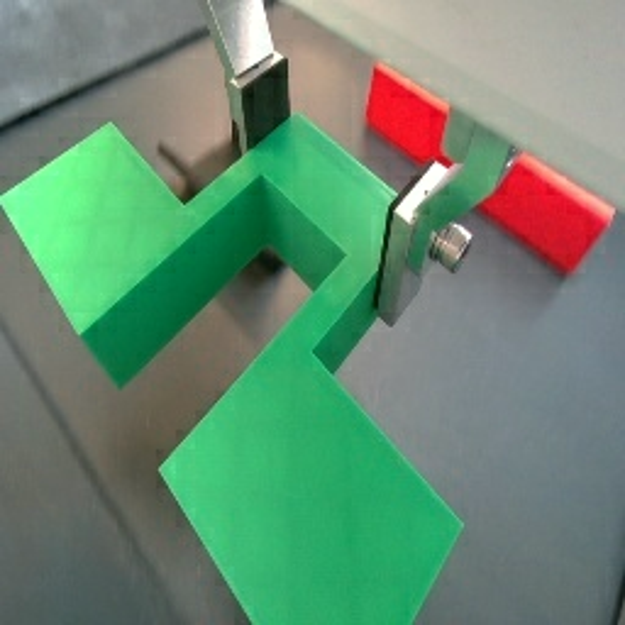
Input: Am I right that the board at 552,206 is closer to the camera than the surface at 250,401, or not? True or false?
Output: false
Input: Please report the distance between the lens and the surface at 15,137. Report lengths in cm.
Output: 35.5
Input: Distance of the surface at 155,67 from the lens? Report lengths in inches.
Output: 16.9
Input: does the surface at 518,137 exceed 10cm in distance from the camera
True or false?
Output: false
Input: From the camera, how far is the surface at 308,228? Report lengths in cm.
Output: 14.6
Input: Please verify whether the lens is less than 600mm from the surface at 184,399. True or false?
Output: true
